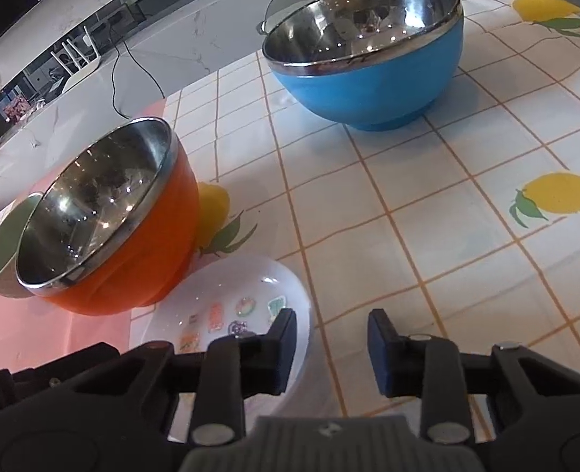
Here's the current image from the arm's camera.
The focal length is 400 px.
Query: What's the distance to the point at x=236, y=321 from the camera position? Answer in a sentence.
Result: In this image, the depth of the point at x=236, y=321 is roughly 19.2 cm.
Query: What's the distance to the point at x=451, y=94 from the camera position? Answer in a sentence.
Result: In this image, the depth of the point at x=451, y=94 is roughly 23.7 cm.
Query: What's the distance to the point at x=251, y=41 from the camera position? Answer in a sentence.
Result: In this image, the depth of the point at x=251, y=41 is roughly 128.5 cm.
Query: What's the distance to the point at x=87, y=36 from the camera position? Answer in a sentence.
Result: In this image, the depth of the point at x=87, y=36 is roughly 132.4 cm.
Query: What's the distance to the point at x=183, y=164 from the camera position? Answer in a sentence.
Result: In this image, the depth of the point at x=183, y=164 is roughly 20.2 cm.
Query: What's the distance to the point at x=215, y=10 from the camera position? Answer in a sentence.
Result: In this image, the depth of the point at x=215, y=10 is roughly 119.0 cm.
